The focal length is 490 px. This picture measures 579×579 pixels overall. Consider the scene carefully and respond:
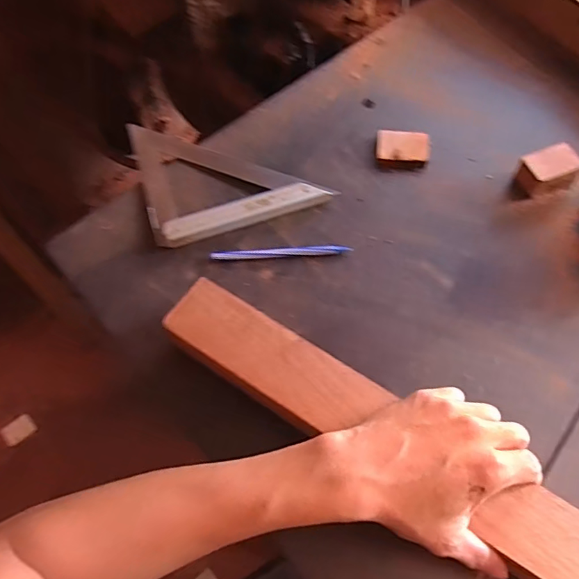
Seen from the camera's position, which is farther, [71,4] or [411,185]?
[71,4]

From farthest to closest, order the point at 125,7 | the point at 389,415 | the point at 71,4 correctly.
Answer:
the point at 71,4
the point at 125,7
the point at 389,415

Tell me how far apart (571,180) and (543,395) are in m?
0.244

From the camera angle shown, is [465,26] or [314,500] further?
[465,26]

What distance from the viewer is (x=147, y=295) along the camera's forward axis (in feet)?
1.593

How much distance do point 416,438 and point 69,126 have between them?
1361 millimetres

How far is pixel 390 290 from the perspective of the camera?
47.3 centimetres

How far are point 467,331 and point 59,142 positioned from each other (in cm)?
128.8

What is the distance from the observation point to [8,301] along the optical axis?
131.7cm

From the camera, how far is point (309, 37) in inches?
28.88

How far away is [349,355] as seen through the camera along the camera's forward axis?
44.3 centimetres

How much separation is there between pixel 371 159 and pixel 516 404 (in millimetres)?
299

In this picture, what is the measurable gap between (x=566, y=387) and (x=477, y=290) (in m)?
0.116

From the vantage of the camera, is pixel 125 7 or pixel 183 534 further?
pixel 125 7

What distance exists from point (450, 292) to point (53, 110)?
1.248 metres

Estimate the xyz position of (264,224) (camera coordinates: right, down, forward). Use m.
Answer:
(-0.025, -0.068, 0.514)

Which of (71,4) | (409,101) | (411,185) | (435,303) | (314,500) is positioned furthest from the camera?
(71,4)

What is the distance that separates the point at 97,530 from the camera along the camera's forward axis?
31.0 cm

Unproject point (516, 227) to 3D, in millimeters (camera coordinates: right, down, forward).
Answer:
(239, -65, 505)

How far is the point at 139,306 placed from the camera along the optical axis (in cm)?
48.4

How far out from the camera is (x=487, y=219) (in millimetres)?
509

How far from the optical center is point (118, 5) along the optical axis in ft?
3.169

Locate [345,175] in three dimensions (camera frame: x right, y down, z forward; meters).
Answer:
(0.062, -0.126, 0.542)
